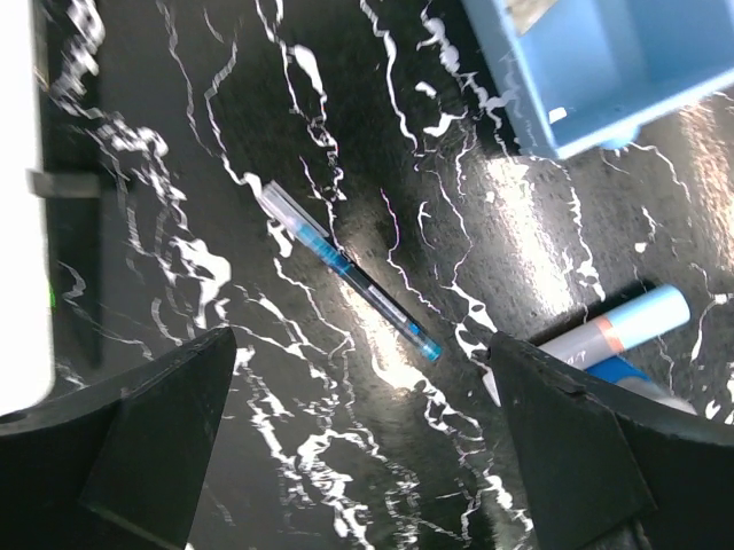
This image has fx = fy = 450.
> Distance between end-effector fingertips and the end light blue bin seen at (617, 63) (meters)?
0.196
